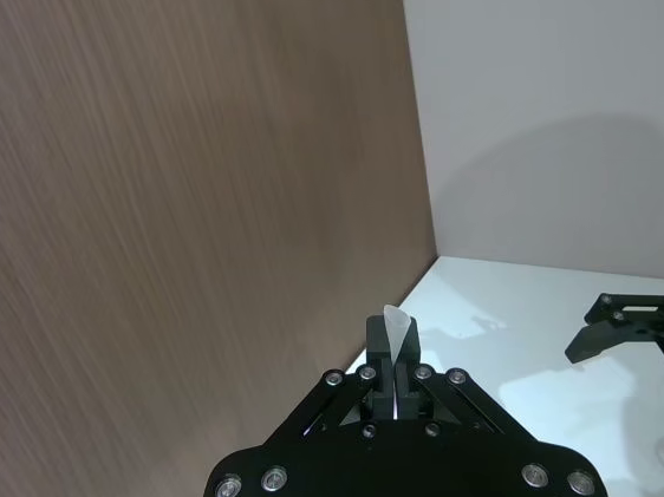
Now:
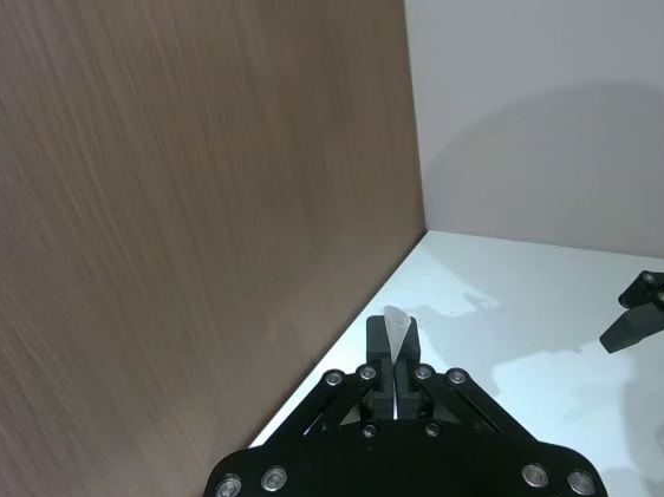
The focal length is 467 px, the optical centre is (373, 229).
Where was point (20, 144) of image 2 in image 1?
[82, 192]
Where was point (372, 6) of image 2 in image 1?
[380, 52]
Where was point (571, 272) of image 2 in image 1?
[575, 294]
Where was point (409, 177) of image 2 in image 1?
[419, 206]
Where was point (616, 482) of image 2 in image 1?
[615, 493]
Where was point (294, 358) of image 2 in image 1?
[313, 378]
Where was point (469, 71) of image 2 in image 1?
[472, 107]
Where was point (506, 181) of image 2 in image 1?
[511, 208]
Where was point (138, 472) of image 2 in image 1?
[173, 481]
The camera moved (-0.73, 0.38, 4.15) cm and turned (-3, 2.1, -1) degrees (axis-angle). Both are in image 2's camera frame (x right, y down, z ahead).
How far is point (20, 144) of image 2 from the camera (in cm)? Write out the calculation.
Same point in image 1: (82, 192)
Lens distortion: small
With the camera's turn undone = (82, 192) rotated by (3, -2.1, 1) degrees = (57, 161)
Disparity in x = 57 - 20 = 37 px
Pixels from centre = 57 - 373 = -316 px
Depth = (focal length × move right - pixels from centre × move ahead) / disparity = (467 × (-0.73) - (-316) × 4.15) / 37 = (-340.91 - (-1311.4)) / 37 = 970.49 / 37 = 26.2 cm
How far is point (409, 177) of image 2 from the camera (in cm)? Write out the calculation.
Same point in image 1: (419, 206)
Lens distortion: small
With the camera's turn undone = (419, 206) rotated by (3, -2.1, 1) degrees = (403, 182)
Disparity in x = 403 - 409 = -6 px, too small to triangulate
Depth by eye ≈ 71.2 cm
